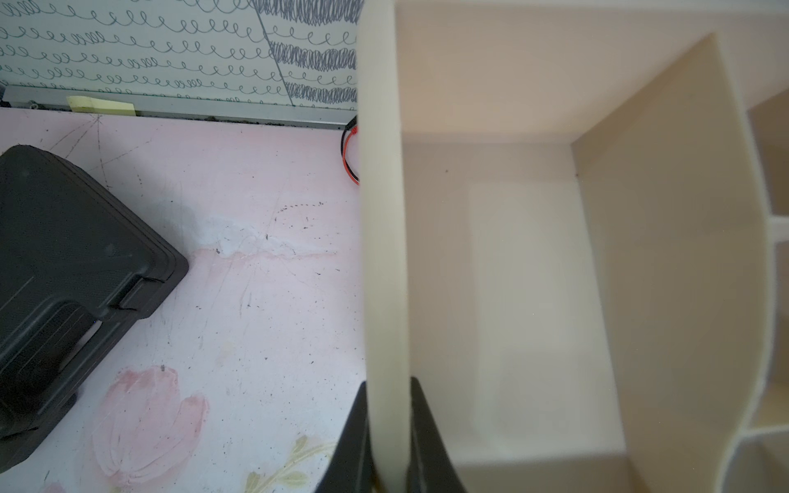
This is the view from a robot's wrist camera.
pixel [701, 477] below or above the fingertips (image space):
below
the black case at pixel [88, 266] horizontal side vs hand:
left
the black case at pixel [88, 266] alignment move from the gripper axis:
left by 27 cm, then down by 4 cm
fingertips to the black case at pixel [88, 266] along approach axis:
15 cm
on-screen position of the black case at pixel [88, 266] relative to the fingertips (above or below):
above
